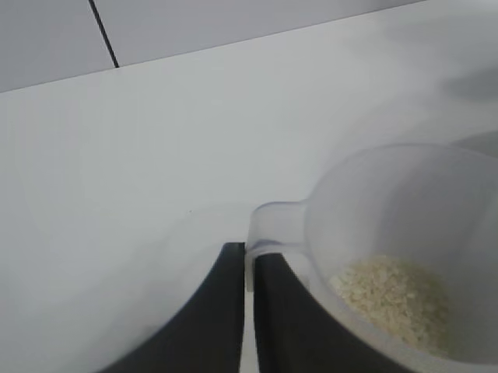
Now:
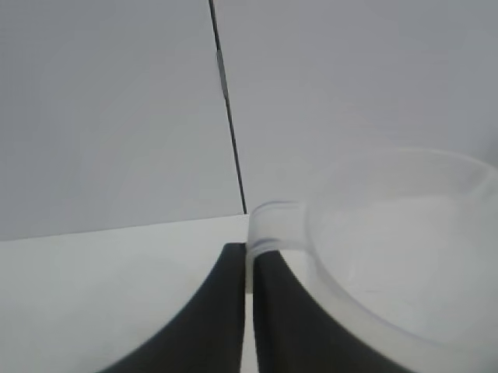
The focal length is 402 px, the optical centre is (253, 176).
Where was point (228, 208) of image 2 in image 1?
[96, 60]
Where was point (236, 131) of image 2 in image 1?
out of view
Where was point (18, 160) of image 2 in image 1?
out of view
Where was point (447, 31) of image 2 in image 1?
out of view
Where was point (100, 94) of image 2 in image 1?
out of view
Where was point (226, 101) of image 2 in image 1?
out of view
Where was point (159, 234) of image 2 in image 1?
[3, 102]
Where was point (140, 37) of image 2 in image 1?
out of view
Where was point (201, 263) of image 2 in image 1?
[60, 125]
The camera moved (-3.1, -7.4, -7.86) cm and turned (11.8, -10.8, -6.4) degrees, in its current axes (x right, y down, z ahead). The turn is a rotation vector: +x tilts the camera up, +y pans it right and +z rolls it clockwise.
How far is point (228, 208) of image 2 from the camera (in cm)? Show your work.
Same point in image 1: (96, 60)
Lens distortion: small
Corrected for the turn = (96, 60) rotated by (-11.8, 10.8, 6.4) degrees = (191, 138)
Parallax in y = 138 - 208 = -70 px
Pixels from centre = 138 - 176 = -38 px
Depth = (focal length · move down - pixels from centre · move ahead) / parallax = (402 · (-7.4) - (-38) · (-7.86)) / (-70) = (-2974.8 - 298.68) / (-70) = -3273.48 / (-70) = 46.8 cm
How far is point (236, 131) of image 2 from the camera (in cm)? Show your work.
Same point in image 1: out of view, so can't triangulate
Depth by eye ≈ 41.9 cm
